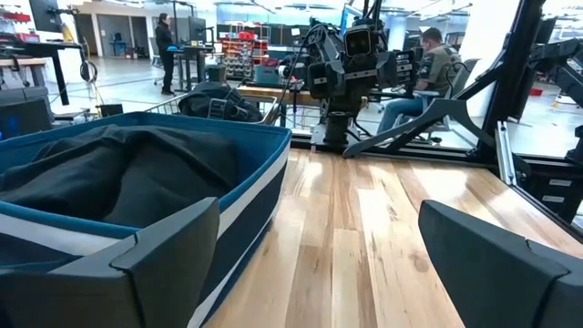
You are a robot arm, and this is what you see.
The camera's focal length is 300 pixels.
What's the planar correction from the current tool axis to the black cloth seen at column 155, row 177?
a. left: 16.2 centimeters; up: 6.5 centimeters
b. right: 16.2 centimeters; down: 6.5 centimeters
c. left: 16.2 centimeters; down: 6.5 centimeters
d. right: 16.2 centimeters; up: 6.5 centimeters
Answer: c
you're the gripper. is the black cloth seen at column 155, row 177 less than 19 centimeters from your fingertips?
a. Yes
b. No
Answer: b
